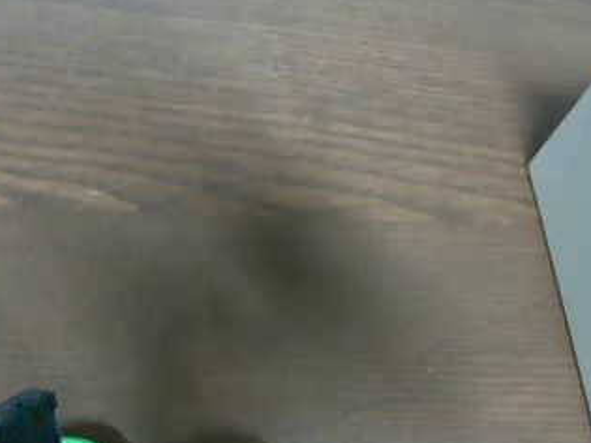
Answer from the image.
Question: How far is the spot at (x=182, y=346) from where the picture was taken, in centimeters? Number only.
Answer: 29.3

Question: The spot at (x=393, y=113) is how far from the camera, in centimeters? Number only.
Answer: 37.0

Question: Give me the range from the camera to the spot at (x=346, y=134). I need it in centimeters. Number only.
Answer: 35.9

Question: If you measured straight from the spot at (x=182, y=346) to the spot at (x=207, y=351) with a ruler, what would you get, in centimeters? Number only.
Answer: 1.2

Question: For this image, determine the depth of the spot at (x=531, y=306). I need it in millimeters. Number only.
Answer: 319

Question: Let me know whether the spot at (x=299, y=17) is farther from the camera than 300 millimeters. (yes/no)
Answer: yes

